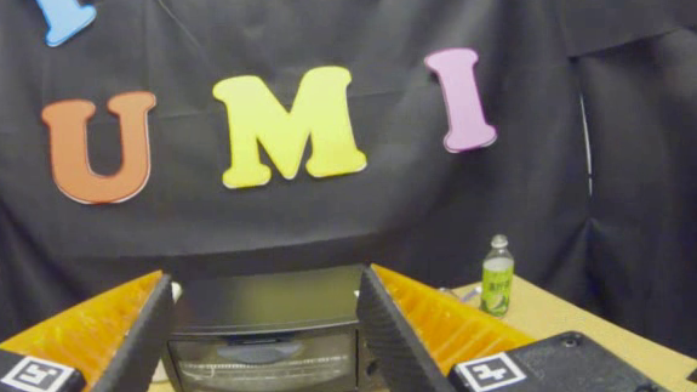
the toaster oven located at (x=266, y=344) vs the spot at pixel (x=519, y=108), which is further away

Of the toaster oven located at (x=266, y=344) and the spot at pixel (x=519, y=108), the one sitting further away is the spot at pixel (x=519, y=108).

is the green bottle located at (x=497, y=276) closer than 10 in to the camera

no

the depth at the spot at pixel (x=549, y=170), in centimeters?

The distance between the lens and the spot at pixel (x=549, y=170) is 104.5 cm.

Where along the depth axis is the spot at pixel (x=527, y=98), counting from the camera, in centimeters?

The camera sees the spot at pixel (x=527, y=98) at a depth of 103.0 cm.

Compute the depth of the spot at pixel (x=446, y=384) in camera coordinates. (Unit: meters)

The distance between the lens and the spot at pixel (x=446, y=384) is 0.083 m.

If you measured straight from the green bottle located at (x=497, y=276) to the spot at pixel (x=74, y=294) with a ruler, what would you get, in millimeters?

As the crow flies, the green bottle located at (x=497, y=276) to the spot at pixel (x=74, y=294) is 968 mm.

